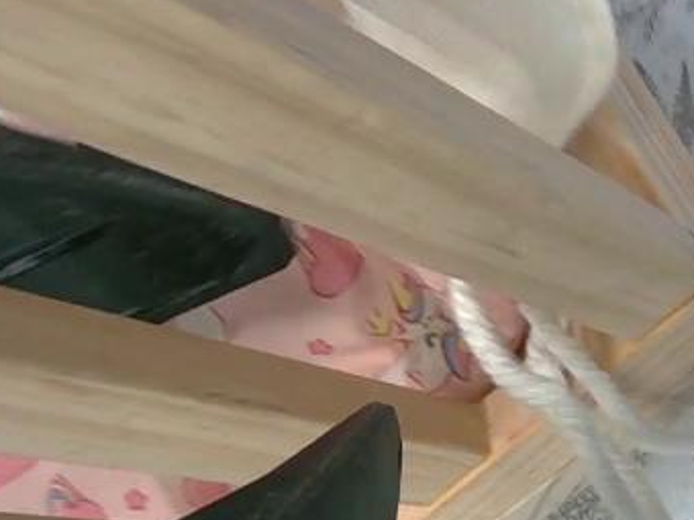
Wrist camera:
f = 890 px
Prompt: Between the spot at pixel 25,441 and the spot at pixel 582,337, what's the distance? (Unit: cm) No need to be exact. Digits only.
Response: 11

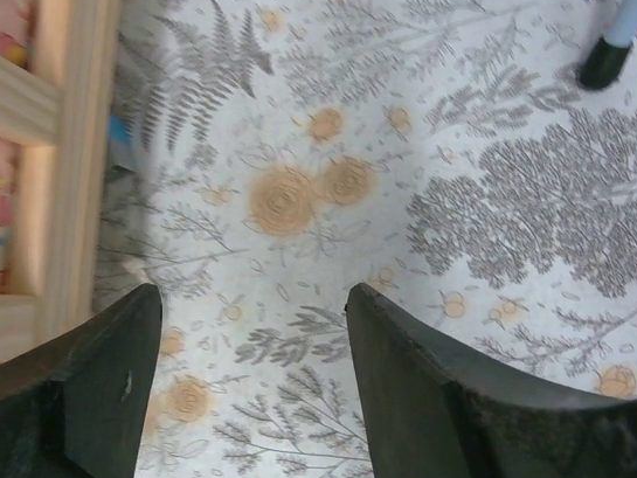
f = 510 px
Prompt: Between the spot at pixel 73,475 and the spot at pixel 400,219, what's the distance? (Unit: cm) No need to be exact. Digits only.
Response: 26

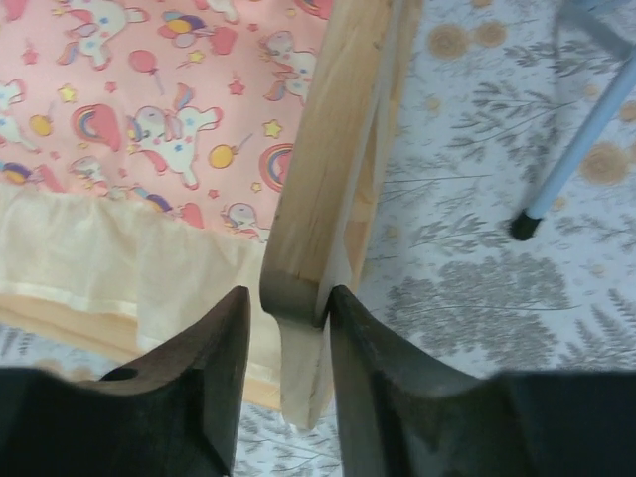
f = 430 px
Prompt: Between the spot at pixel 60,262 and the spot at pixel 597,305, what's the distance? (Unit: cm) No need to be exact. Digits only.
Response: 43

